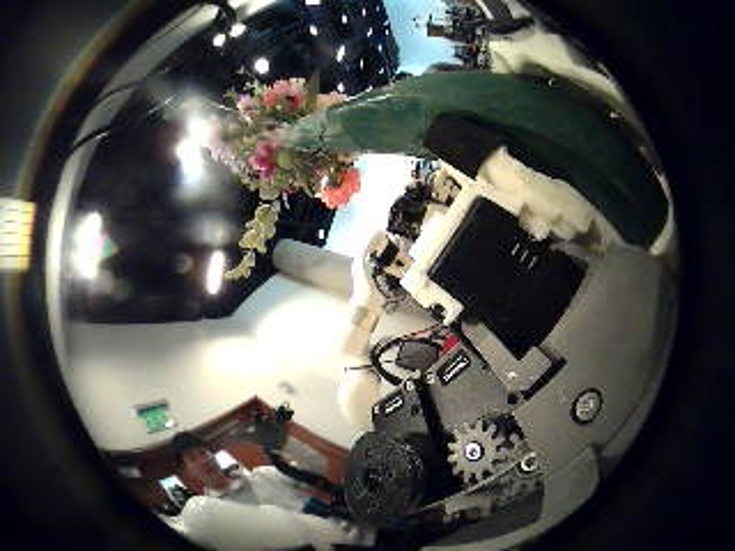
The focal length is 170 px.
When point (375, 205) and point (251, 301) are compared by camera distance, the farther is point (375, 205).
The real-world distance between point (375, 205) and point (262, 290) is approximately 3.2 m.
From where the picture was taken, point (228, 382) is about 1.2 m away.
The distance from the camera to point (315, 276) is 2.7 m.
